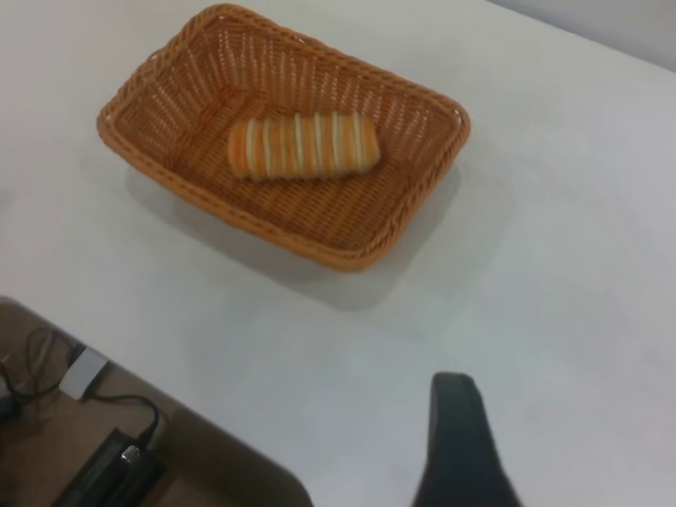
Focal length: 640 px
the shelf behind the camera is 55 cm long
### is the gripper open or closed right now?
can't tell, since only one dark finger-like piece shows at the bottom edge.

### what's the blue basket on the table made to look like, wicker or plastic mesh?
the basket isn't blue, it's orange-brown with a wicker-style weave.

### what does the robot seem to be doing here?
moving bread into or out of a basket

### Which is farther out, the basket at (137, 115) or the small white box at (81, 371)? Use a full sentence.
Of the basket at (137, 115) and the small white box at (81, 371), the one farther from the camera is the small white box.

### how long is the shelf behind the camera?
the shelf is 55 cm long.

